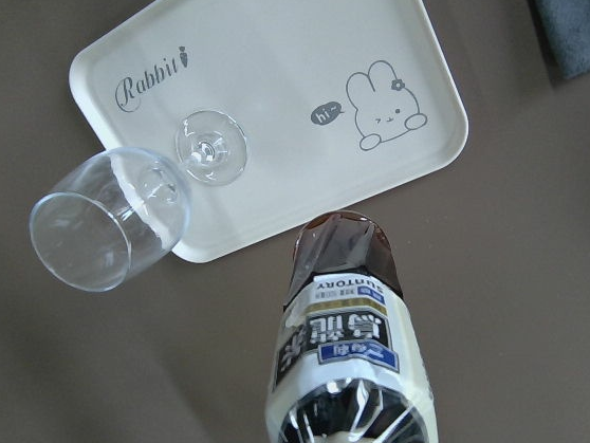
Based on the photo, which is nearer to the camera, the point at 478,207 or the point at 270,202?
the point at 478,207

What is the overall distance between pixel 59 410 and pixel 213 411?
22.6 cm

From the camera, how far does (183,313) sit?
21.34 inches

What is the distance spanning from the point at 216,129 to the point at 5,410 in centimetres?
53.6

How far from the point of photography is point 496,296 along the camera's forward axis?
1.467 feet

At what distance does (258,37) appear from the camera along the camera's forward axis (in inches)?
16.01

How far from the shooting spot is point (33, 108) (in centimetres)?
48.3

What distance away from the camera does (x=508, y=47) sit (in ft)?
1.20

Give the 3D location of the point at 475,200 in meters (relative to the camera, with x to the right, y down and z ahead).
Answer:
(0.156, -0.018, 0.417)

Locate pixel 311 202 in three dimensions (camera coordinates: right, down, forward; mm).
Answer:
(15, -18, 451)

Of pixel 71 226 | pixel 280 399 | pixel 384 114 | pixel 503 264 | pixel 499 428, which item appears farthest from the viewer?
pixel 499 428

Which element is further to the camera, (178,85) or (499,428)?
(499,428)

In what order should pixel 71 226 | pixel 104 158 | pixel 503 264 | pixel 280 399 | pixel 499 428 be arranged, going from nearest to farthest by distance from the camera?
1. pixel 280 399
2. pixel 71 226
3. pixel 104 158
4. pixel 503 264
5. pixel 499 428

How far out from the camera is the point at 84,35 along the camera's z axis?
0.44 m

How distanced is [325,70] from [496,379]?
34.3 cm

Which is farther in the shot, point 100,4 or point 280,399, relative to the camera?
point 100,4

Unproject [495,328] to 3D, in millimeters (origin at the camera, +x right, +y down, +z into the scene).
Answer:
(192, 102, 460)

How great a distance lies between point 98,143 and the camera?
18.94 inches

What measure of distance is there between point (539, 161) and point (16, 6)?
1.553 ft

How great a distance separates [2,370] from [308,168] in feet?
1.68

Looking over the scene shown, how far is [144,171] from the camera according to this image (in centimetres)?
31.5

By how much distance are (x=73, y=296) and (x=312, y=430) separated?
0.49 m

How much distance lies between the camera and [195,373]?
575 millimetres
